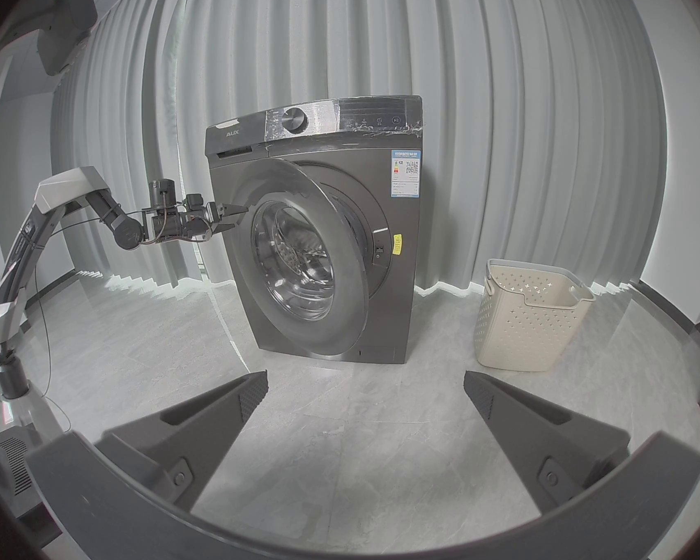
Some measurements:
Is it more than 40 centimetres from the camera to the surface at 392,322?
Yes
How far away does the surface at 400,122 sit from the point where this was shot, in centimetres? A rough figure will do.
Approximately 38 centimetres
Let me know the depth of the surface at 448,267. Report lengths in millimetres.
Approximately 1136 millimetres
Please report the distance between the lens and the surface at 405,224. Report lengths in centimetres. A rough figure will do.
Approximately 50 centimetres
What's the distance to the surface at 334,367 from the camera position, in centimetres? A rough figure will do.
Approximately 78 centimetres
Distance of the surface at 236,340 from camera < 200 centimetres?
Yes
